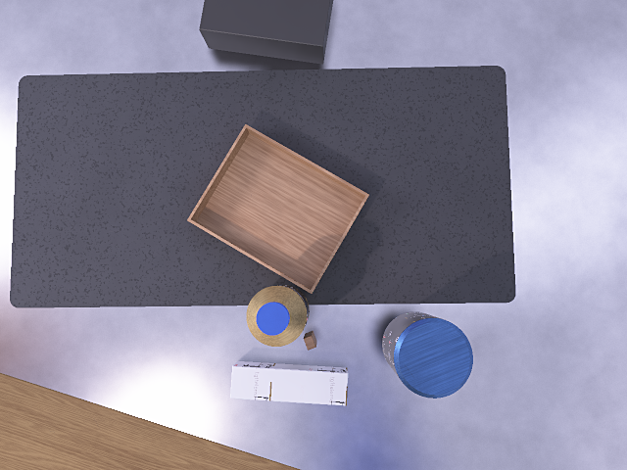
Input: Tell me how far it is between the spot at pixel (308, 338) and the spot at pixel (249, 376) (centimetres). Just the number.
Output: 7.9
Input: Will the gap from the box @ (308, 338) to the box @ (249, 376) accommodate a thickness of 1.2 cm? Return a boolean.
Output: true
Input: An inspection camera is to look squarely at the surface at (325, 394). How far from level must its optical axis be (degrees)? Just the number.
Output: 90
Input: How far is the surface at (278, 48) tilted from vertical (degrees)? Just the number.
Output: 0
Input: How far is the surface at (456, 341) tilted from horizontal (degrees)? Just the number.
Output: 0
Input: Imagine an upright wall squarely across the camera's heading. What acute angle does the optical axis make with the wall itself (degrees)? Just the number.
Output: 5
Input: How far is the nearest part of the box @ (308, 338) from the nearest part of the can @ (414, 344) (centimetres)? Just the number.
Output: 7.4
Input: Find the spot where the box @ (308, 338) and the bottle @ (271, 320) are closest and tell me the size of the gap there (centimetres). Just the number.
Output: 0.6
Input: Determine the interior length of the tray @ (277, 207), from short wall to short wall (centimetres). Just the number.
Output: 15.6
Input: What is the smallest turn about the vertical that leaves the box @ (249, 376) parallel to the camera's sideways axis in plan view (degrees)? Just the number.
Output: 3
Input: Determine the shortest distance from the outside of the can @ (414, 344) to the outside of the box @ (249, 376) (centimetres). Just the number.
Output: 4.4
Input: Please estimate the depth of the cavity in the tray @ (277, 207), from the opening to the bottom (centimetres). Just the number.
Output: 2.4
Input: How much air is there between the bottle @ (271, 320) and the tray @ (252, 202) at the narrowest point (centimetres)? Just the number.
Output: 0.4
